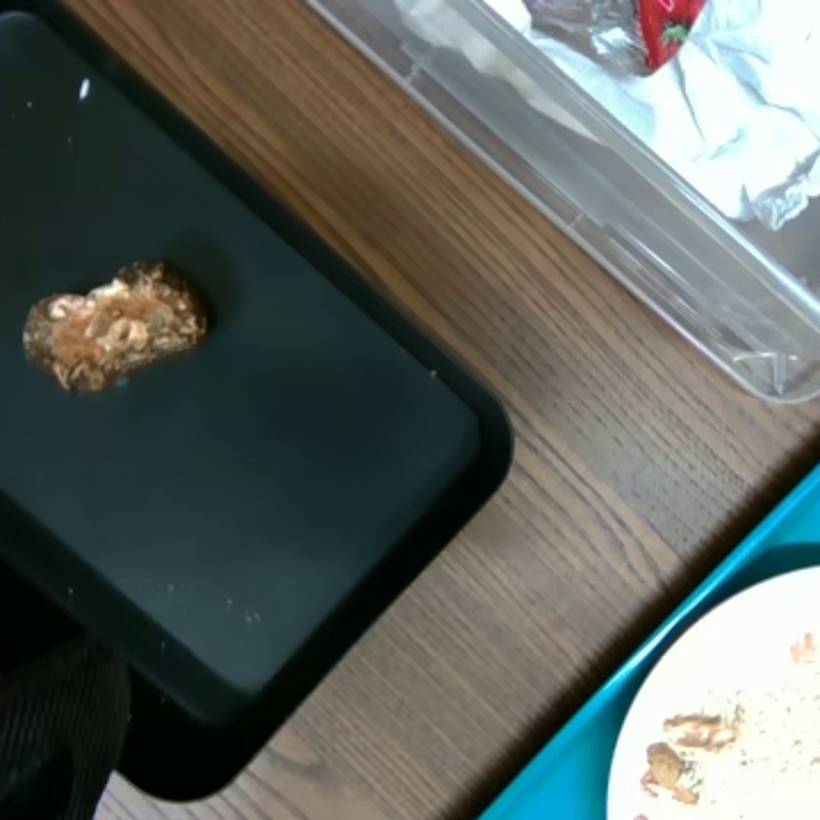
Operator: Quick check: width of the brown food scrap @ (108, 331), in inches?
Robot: Approximately 1.3 in.
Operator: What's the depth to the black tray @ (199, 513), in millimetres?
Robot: The black tray @ (199, 513) sits about 296 mm away.
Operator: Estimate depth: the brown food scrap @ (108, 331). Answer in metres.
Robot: About 0.272 m from the camera.
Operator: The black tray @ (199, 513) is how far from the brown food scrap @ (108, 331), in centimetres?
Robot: Roughly 7.9 cm.
